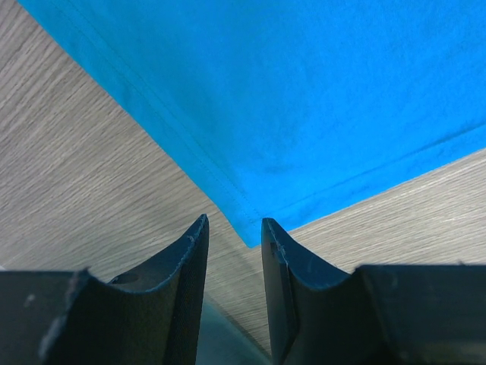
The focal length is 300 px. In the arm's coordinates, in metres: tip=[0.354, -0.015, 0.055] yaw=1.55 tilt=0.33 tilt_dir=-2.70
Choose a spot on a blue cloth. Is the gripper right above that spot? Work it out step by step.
Blue cloth: at (296, 108)
Going straight down, the gripper lands at: (247, 178)
Offset right in the picture ≈ 0.025 m
Offset up in the picture ≈ 0.046 m
Picture right, in the arm's axes = (cos(yaw), sin(yaw)) = (cos(1.55), sin(1.55)) = (0.021, 1.000)
Picture up, in the arm's axes = (-sin(yaw), cos(yaw)) = (-1.000, 0.021)
Move = offset right · picture right + offset up · picture up = 0.025 · (0.021, 1.000) + 0.046 · (-1.000, 0.021) = (-0.045, 0.026) m
Goal = tip + move = (0.354, -0.015) + (-0.045, 0.026) = (0.309, 0.011) m
Length of the move = √((-0.045)² + 0.026²) = 0.052 m
Lined up (within 0.02 m)? 0.052 ≥ 0.02, so no
